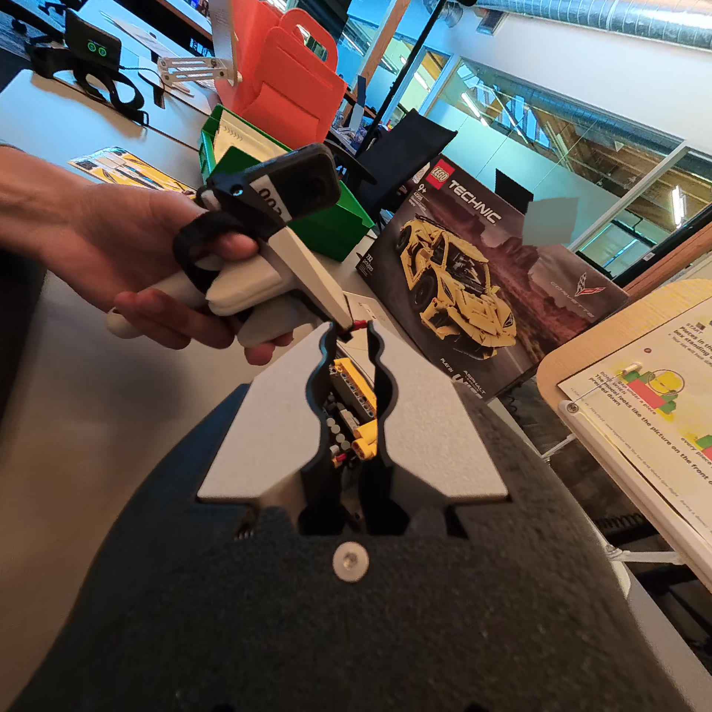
When the green bin at (319,227) and the instruction board at (655,404) are compared by distance to the camera, the closer is the instruction board.
Measured in 3D, the distance from the instruction board at (655,404) to point (99,300) is 52.9 cm.
The range from the camera to the small red pin at (360,323) is 15.4 cm.
The segment joining the small red pin at (360,323) and the orange bag at (281,85) has a length of 100.7 cm.
The orange bag at (281,85) sits 82.0 cm from the camera.
